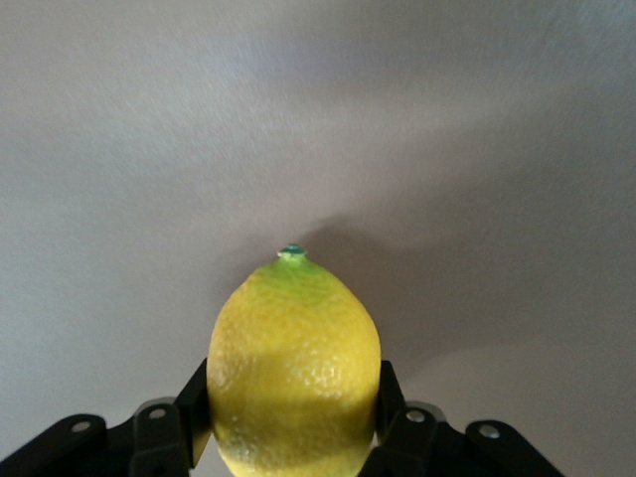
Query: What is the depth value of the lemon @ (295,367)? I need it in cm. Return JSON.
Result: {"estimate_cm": 11.5}
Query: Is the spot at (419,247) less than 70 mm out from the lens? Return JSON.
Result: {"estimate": false}
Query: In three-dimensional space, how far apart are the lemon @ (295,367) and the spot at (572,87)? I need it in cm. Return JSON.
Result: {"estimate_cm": 13.0}
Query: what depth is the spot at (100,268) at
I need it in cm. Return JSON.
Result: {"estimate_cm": 17.8}
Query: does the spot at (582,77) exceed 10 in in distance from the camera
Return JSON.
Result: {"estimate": false}
